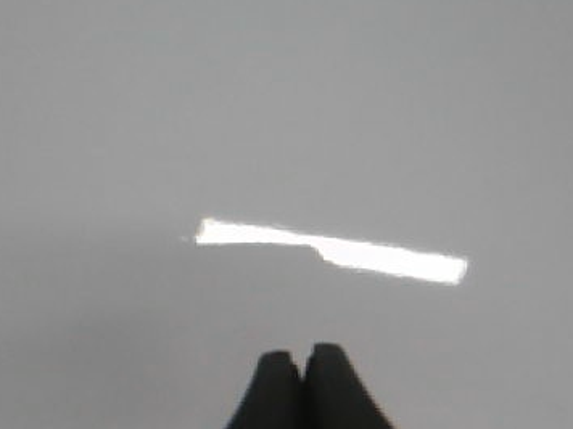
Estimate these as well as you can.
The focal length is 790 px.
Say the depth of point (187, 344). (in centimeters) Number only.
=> 22.9
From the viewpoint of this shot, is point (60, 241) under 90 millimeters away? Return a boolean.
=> False
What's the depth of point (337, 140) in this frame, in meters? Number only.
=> 0.227
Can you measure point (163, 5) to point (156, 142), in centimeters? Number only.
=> 4.0
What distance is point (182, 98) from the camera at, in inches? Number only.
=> 8.9
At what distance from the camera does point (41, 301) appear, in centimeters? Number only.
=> 22.8
